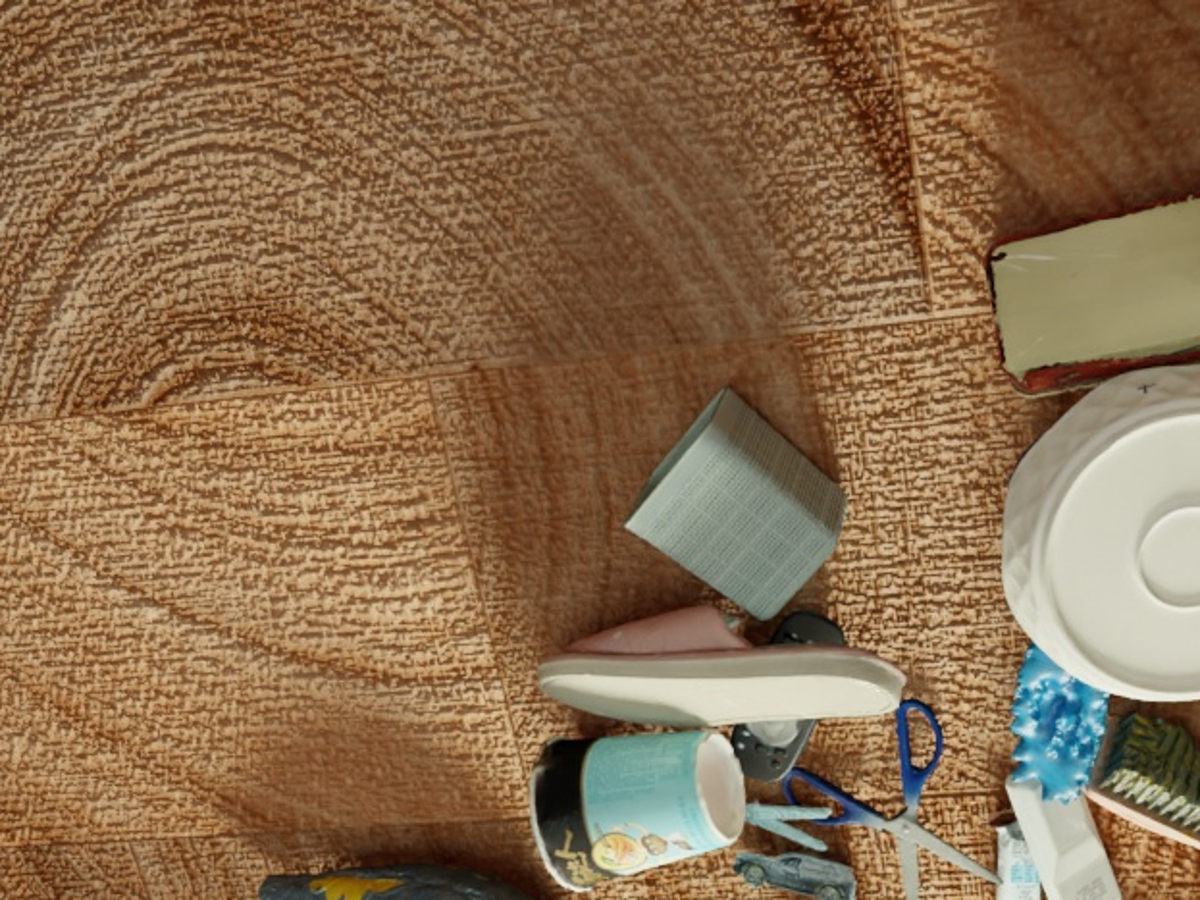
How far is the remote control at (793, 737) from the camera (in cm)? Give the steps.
Opposite edges: (821, 613), (751, 779)
Physical size across the view ≈ 12.3 cm
Apparent size = √((821 − 751)² + (779 − 613)²) = 180 px
Focal length ≈ 1770 px
Depth = focal length × physical size / apparent size = 1770 × 12.3 / 180 = 121.0 cm
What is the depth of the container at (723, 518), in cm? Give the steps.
Opposite edges: (670, 450), (818, 571)
Physical size across the view ≈ 12.0 cm
Apparent size = √((818 − 670)² + (571 − 450)²) = 191 px
Depth = focal length × physical size / apparent size = 1770 × 12.0 / 191 = 111.2 cm
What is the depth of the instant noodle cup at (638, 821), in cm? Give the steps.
Opposite edges: (531, 810), (746, 810)
Physical size across the view ≈ 14.6 cm
Apparent size = 746 − 531 = 215 px
Depth = focal length × physical size / apparent size = 1770 × 14.6 / 215 = 120.2 cm
